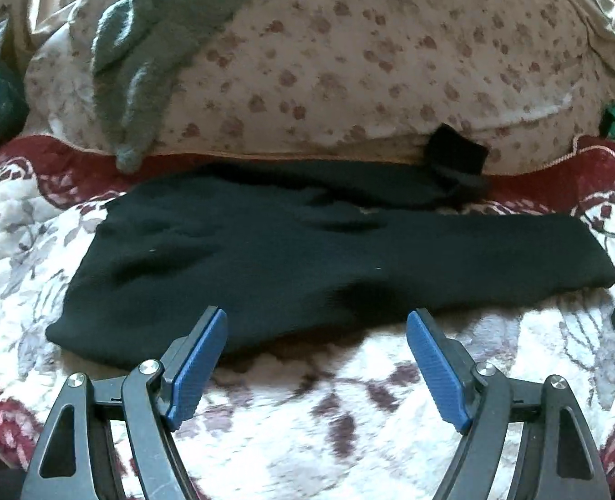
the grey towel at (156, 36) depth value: 32.7 cm.
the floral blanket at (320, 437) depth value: 14.4 cm.
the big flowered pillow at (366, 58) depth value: 36.8 cm.
